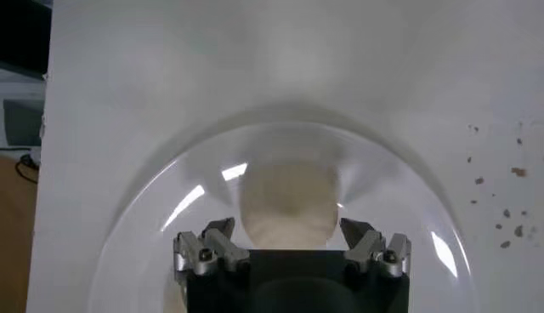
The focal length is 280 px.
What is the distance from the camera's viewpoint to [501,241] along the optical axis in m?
0.26

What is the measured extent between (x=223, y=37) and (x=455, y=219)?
0.28 meters

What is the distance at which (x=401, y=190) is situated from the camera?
0.24 m

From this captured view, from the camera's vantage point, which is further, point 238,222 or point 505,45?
point 505,45

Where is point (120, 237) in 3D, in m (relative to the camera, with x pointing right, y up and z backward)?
(-0.126, -0.063, -0.227)

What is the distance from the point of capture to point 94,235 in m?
0.25

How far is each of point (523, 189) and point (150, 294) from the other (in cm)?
35.4

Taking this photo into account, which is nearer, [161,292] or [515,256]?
[161,292]

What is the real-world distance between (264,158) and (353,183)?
0.266ft

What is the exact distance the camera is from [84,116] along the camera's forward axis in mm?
256

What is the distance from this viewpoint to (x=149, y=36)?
0.862ft

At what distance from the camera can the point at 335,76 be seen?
0.875 ft

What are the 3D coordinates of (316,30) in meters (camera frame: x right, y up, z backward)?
(0.040, 0.124, -0.269)

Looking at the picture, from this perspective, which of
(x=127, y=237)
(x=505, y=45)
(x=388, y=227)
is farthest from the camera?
(x=505, y=45)

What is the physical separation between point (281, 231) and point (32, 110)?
34.28 inches

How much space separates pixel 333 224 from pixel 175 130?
164 mm

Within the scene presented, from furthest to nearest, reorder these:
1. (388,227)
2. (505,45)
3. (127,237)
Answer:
(505,45), (388,227), (127,237)

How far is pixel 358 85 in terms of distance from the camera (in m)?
0.27

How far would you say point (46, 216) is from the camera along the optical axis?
0.25 metres

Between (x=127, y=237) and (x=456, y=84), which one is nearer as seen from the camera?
(x=127, y=237)

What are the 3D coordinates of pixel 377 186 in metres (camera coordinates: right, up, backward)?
(0.090, -0.024, -0.248)

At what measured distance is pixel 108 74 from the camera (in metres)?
0.26

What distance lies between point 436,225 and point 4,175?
136.2 centimetres
